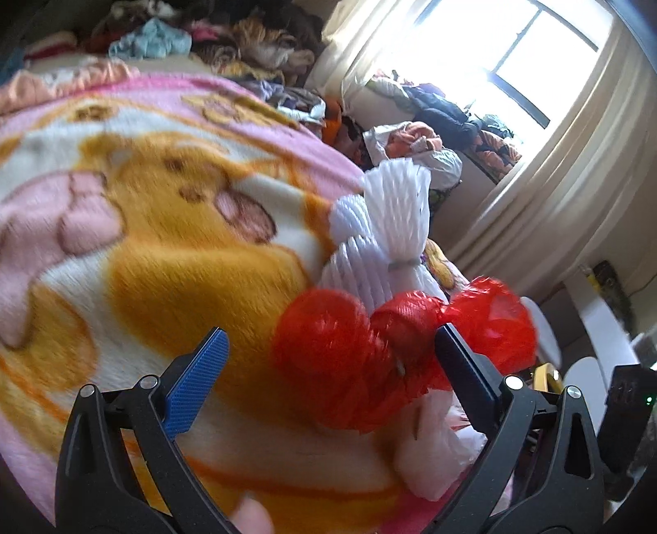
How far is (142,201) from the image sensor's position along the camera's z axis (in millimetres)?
158

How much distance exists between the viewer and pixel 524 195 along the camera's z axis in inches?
38.07

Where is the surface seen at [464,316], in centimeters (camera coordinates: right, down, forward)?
(6.8, 2.7, 11.1)

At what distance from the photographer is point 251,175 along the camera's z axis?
23.6 centimetres

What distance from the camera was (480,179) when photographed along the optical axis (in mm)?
1184

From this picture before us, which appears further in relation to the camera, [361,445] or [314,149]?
[314,149]

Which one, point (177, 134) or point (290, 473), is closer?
point (290, 473)

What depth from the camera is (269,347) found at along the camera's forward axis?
0.13m

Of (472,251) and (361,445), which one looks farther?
(472,251)

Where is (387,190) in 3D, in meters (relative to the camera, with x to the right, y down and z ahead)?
(0.037, -0.045, 0.155)

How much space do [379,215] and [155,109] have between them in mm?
372

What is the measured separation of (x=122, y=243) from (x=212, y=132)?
9.54 inches

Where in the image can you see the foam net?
(386,222)

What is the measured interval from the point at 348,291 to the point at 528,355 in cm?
11.4

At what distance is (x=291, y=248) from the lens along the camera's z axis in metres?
0.19

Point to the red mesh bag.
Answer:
(341, 357)

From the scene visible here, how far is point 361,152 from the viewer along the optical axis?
1.13 meters

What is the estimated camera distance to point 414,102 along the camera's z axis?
127.6 centimetres

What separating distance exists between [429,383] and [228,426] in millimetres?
101
